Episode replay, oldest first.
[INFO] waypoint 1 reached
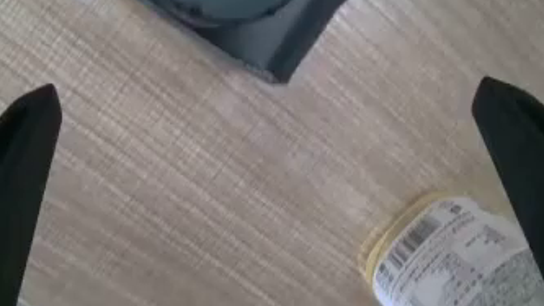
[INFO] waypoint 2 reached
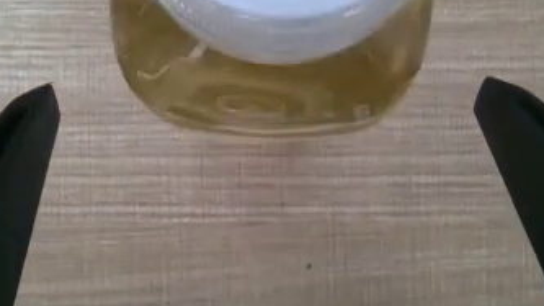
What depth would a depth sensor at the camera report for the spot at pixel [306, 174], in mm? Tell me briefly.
About 245 millimetres.

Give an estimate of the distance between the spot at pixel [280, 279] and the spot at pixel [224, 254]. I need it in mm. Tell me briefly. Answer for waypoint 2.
They're about 27 millimetres apart.

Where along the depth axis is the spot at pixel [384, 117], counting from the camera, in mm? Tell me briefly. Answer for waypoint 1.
The spot at pixel [384, 117] sits about 247 millimetres away.

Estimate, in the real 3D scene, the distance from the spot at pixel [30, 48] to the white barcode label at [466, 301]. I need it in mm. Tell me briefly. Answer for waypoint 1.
I get 192 millimetres.

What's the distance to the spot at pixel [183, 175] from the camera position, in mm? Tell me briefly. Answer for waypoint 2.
Roughly 242 millimetres.

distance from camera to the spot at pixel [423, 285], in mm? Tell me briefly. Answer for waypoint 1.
It's about 210 millimetres away.

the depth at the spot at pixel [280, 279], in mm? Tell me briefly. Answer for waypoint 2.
Roughly 245 millimetres.

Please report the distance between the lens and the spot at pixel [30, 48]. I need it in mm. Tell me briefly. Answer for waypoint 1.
I'd estimate 211 millimetres.

